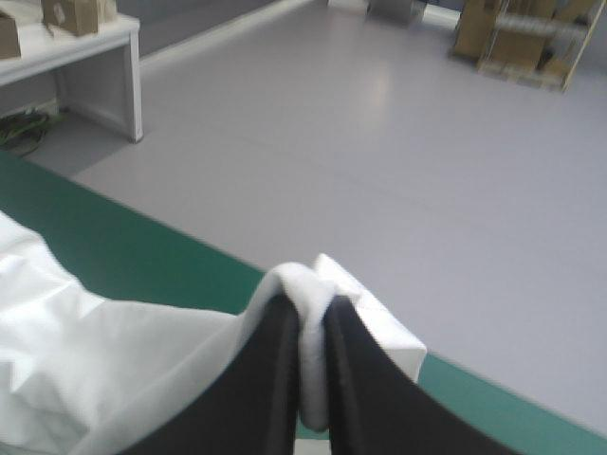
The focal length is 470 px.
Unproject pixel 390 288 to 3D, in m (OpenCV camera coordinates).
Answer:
(0.351, 0.334, 1.879)

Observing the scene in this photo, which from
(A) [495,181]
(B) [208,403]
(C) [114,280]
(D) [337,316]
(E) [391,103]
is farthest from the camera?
(E) [391,103]

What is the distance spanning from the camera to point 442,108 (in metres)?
3.547

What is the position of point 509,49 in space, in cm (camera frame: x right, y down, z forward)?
(198.1, -148.9, 452.2)

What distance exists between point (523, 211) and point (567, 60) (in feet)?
9.141

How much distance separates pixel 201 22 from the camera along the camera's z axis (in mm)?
4324

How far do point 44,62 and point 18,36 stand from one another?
0.576 ft

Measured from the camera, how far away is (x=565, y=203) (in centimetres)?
264.7

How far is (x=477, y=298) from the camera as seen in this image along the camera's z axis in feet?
6.272

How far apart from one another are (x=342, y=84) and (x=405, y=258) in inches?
79.07

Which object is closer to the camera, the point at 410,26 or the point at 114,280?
the point at 114,280

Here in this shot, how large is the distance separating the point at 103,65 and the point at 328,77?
184.0 cm

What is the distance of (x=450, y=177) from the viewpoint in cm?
270.4

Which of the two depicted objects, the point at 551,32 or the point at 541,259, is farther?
the point at 551,32

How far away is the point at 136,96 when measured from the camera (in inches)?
96.74

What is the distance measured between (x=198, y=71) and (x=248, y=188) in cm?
152.4

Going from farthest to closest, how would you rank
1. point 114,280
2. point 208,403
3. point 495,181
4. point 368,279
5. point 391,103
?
point 391,103 → point 495,181 → point 368,279 → point 114,280 → point 208,403

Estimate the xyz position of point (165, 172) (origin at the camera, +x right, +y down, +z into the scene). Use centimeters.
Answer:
(-68.6, -16.7, 235.2)

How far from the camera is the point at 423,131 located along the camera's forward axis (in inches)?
124.85

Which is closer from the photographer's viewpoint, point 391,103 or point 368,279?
point 368,279

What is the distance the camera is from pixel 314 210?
7.387ft

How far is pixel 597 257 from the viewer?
227.1 cm

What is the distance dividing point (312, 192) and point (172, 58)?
6.314ft
